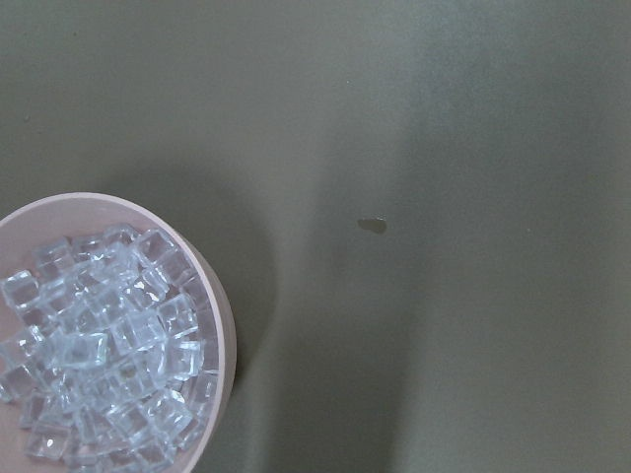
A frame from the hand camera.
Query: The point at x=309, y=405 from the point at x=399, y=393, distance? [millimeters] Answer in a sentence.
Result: Between the point at x=309, y=405 and the point at x=399, y=393, the distance is 67mm.
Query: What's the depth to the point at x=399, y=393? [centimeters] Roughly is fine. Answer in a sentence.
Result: Measured from the camera, the point at x=399, y=393 is 33cm away.
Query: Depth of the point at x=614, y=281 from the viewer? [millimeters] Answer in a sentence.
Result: The z-distance from the camera to the point at x=614, y=281 is 310mm.
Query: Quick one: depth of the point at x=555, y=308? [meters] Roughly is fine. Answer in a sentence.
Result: The point at x=555, y=308 appears at a camera distance of 0.31m.
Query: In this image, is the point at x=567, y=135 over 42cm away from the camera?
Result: no
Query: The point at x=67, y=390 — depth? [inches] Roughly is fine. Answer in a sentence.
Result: The camera is separated from the point at x=67, y=390 by 12in.
